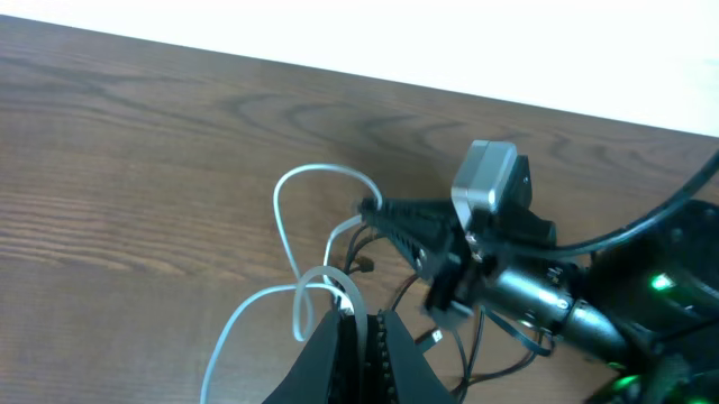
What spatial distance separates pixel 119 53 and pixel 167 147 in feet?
0.59

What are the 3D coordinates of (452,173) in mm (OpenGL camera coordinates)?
(139, 45, -566)

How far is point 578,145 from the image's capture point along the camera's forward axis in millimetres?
638

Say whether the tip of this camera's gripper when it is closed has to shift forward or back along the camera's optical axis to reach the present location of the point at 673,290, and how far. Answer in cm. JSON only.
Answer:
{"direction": "forward", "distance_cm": 7.4}

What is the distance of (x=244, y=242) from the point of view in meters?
0.47

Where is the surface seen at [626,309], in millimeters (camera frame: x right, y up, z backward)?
(140, -57, -191)

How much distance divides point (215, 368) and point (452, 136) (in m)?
0.47

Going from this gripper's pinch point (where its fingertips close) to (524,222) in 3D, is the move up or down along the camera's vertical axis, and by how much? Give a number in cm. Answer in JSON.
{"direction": "up", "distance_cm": 2.3}

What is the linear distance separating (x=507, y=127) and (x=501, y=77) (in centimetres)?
8.3

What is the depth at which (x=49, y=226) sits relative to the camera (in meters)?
0.43

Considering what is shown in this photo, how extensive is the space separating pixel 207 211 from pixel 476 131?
1.425ft

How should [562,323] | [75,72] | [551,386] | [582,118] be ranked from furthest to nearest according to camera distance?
[582,118] > [75,72] > [551,386] > [562,323]

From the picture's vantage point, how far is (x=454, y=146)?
58.6cm

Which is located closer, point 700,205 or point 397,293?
point 700,205

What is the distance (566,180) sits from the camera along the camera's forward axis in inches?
23.74

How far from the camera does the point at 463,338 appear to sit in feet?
1.54

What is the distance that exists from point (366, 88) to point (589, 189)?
40.6 cm

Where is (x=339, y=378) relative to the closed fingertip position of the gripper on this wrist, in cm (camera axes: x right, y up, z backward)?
(-0.3, 0.0, 2.5)

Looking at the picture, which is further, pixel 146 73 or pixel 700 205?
pixel 146 73

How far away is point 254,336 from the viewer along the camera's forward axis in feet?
1.40

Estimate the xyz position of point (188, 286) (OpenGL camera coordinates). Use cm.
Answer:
(-20.8, -10.1, -43.4)

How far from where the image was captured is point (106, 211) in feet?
1.48

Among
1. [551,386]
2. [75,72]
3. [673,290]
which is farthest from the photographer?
[75,72]

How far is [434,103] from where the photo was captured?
613 millimetres

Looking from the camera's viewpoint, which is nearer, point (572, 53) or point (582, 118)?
point (572, 53)

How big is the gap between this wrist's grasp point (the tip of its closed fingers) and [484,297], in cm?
17.2

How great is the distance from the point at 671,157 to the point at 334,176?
631mm
